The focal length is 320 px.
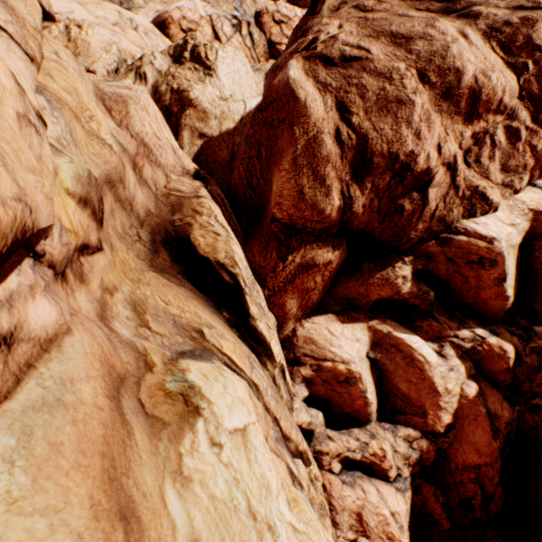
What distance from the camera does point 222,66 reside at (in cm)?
2044

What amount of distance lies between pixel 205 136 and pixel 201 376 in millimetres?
18593

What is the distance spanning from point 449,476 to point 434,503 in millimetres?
1015

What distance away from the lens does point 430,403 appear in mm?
11420

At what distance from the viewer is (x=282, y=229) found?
11879 millimetres

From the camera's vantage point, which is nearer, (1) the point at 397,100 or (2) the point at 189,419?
(2) the point at 189,419

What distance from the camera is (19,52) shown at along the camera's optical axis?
633 cm

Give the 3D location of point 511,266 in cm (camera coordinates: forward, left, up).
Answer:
(1129, -821, 18)

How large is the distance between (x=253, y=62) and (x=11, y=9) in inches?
1671

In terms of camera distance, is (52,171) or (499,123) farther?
(499,123)

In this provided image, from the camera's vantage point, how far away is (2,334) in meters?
3.40

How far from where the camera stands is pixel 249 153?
13913mm

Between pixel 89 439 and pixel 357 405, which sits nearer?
pixel 89 439

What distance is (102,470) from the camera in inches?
143

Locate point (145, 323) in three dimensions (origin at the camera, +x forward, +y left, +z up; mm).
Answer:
(6759, 2661, -1077)

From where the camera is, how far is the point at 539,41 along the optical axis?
11722mm

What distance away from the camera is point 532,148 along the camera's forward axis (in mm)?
12503

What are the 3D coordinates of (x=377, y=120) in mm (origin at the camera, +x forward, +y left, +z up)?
(10927, -3648, 5227)

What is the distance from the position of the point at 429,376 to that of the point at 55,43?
16.6 meters

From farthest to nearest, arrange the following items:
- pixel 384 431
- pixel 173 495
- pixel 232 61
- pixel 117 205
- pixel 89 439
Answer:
pixel 232 61 > pixel 384 431 > pixel 117 205 > pixel 173 495 > pixel 89 439

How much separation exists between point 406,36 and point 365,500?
1616 centimetres

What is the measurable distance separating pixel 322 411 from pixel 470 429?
15.8 feet

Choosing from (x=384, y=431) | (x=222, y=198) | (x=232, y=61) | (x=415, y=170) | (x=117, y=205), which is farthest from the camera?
(x=232, y=61)
